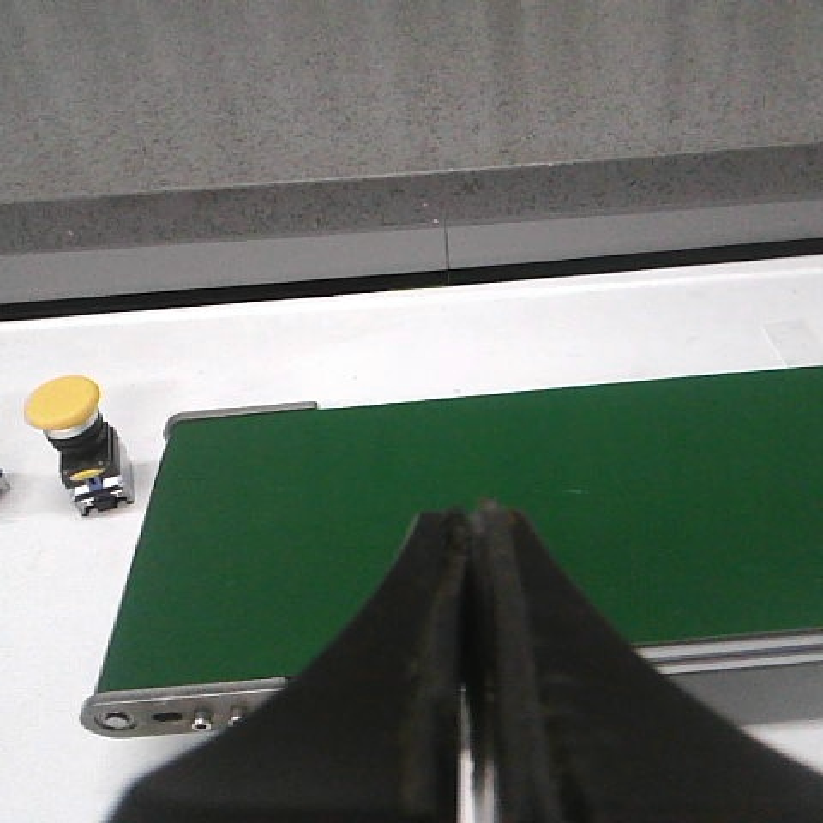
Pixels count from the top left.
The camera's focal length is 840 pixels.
[request] Ignore everything else; how wide is the yellow button at column 64, row 403?
1. 19 millimeters
2. 36 millimeters
[reply] 2.
[request] What distance separates the yellow button at column 64, row 403 from the camera?
1. 1506 millimeters
2. 1001 millimeters
3. 442 millimeters
4. 665 millimeters
[reply] 3.
